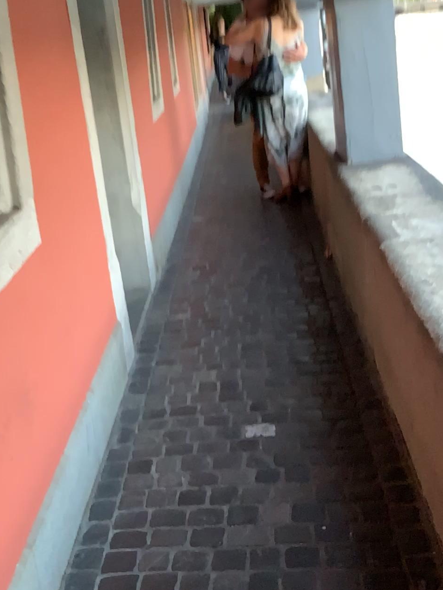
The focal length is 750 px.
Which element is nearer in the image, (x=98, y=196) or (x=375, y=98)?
(x=98, y=196)

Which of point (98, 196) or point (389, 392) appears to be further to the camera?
point (98, 196)

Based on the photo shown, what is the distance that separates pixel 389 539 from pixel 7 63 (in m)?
1.63

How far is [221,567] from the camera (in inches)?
79.8

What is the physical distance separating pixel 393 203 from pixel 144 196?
6.11ft

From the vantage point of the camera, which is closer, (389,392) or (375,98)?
(389,392)

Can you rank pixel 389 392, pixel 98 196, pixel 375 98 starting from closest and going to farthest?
pixel 389 392 → pixel 98 196 → pixel 375 98

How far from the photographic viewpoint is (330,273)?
163 inches

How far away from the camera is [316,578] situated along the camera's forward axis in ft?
6.41

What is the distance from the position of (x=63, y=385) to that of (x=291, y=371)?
3.54ft

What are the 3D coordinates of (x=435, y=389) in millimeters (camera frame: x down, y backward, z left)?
(233, -1896, -531)

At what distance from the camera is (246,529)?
217 centimetres

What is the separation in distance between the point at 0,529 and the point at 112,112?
101 inches

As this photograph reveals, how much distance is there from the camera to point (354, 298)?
332 cm

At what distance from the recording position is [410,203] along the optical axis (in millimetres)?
2957

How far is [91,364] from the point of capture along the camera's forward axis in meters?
2.67

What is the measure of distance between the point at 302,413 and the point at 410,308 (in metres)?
0.82

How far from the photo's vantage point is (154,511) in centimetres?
229

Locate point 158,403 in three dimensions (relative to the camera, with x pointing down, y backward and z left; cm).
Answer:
(42, -295, 25)

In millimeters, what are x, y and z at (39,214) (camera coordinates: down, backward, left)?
(-248, -2276, 559)

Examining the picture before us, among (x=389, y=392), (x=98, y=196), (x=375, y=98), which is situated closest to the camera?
(x=389, y=392)

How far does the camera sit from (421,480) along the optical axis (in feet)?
6.92

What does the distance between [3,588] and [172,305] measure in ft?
7.81
